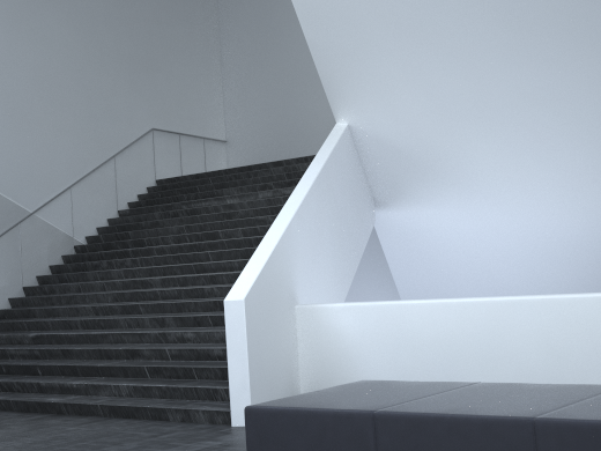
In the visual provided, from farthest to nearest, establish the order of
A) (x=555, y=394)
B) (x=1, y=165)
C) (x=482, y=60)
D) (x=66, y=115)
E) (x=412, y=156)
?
1. (x=66, y=115)
2. (x=1, y=165)
3. (x=412, y=156)
4. (x=482, y=60)
5. (x=555, y=394)

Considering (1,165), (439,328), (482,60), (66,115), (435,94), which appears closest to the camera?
(439,328)

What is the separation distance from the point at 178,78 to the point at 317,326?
40.0 ft

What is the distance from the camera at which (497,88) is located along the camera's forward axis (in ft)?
43.8

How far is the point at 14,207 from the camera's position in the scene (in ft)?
57.4

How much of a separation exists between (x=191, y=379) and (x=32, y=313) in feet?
17.1

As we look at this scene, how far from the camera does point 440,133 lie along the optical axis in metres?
14.9

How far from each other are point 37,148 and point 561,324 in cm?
1107

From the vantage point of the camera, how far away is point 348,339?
11.8m

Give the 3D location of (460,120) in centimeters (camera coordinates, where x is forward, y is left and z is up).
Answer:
(1438, -226, 147)

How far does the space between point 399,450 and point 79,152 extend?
541 inches

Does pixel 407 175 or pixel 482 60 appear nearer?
pixel 482 60

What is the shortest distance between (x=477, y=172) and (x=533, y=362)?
5.41 meters

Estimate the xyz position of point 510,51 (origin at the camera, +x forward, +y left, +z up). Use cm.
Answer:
(1261, -260, 216)

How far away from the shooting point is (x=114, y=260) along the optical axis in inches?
673

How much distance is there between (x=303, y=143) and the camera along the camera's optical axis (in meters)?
23.3

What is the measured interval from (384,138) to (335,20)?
252 centimetres

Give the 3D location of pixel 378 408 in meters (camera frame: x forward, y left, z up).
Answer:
(6.97, -0.52, -1.22)

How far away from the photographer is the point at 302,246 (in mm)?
12778

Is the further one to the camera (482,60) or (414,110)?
(414,110)

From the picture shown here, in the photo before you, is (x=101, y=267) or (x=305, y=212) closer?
(x=305, y=212)

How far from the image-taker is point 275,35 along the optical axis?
2381 centimetres

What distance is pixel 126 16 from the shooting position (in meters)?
21.2
